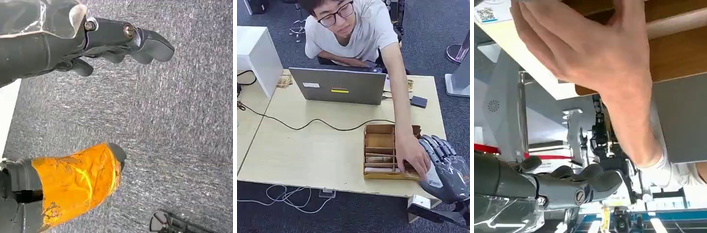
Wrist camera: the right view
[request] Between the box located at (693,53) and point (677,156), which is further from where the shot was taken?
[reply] point (677,156)
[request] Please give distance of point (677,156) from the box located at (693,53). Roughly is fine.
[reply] 19cm
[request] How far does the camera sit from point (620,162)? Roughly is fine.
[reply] 218cm
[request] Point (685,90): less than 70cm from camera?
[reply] yes
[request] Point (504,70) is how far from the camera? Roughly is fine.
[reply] 151cm
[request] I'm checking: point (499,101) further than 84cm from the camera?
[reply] yes
